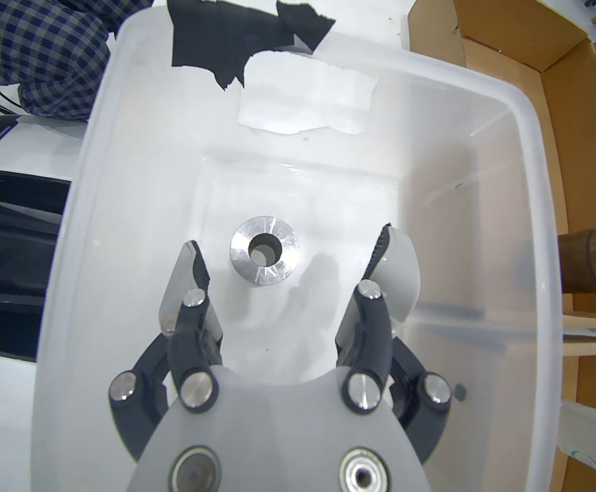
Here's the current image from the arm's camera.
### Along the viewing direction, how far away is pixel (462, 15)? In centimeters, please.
21.2 cm

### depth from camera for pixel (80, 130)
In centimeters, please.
40.1 cm

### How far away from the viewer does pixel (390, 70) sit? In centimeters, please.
9.8 cm

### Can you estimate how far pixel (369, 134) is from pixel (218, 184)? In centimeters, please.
11.5 cm

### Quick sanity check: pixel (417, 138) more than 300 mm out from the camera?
No

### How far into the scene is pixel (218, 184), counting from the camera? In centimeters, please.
17.3 cm

